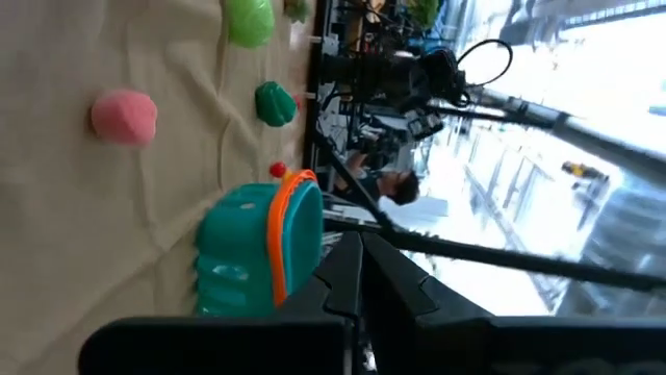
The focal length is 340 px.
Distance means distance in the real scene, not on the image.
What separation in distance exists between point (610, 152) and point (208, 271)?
2.710 m

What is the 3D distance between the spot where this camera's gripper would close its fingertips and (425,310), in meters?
0.050

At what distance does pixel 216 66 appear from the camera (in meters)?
0.302

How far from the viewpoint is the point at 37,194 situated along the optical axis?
158mm

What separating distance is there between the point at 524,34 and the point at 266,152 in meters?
4.040

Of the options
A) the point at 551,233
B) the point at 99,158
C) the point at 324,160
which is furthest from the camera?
the point at 551,233

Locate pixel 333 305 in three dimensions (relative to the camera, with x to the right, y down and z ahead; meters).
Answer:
(0.000, 0.021, 0.061)

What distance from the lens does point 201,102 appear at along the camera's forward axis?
0.285m

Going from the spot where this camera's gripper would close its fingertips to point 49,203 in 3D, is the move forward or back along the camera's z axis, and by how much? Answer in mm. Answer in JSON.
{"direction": "forward", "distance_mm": 55}

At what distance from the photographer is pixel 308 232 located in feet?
1.454

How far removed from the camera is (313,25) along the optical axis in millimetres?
648

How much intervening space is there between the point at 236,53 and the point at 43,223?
23.8 centimetres

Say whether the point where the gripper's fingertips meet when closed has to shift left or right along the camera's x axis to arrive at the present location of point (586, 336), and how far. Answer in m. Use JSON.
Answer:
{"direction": "right", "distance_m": 0.016}

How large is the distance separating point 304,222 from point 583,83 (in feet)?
10.660

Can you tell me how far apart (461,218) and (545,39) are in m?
2.031

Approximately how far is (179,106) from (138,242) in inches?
4.12

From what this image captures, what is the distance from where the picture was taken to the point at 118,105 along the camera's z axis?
0.174 metres

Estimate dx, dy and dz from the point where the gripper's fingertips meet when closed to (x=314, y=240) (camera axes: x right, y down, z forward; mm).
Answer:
(-37, 47, 338)

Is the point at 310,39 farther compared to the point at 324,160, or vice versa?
the point at 324,160

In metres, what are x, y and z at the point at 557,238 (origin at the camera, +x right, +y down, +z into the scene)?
(2.029, 0.435, 3.053)

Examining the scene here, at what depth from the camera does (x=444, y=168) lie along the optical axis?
4.153 meters

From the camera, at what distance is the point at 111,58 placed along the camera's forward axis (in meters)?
0.185

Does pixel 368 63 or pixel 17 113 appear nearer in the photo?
pixel 17 113

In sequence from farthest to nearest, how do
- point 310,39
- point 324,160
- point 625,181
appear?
point 625,181 → point 324,160 → point 310,39

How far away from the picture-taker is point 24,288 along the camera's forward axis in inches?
6.30

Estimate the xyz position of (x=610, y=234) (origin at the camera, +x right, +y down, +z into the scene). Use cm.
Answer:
(184.7, 29.9, 223.7)
